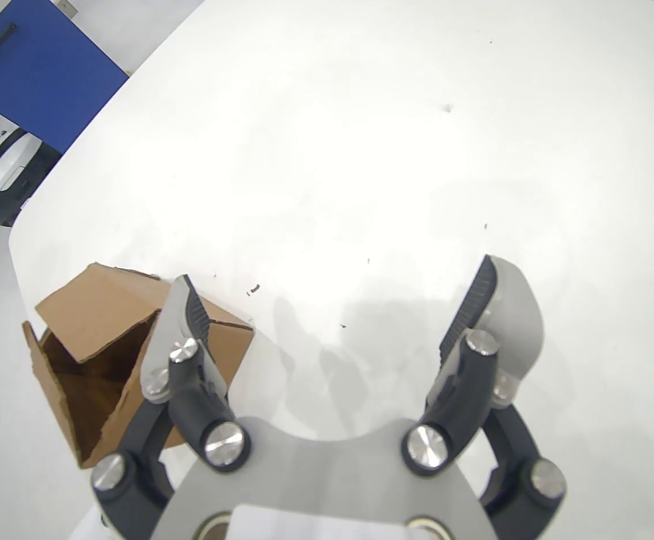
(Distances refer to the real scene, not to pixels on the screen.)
* **the spot at column 359, row 83 to the spot at column 419, row 165 dist:** 12 cm.
* **est. distance the spot at column 110, row 229 to the spot at column 509, row 14:** 46 cm.
* **range to the spot at column 567, row 116:** 18 cm.
* **real distance the spot at column 408, row 170 to the spot at column 119, row 162:** 38 cm.
* **distance from camera to the spot at column 419, row 165:** 21 cm.
* **nearer to lens (the spot at column 408, row 170 / the spot at column 119, row 162):** The spot at column 408, row 170.
* **measured depth of the spot at column 359, row 83:** 25 cm.
* **measured depth of the spot at column 509, row 14:** 23 cm.
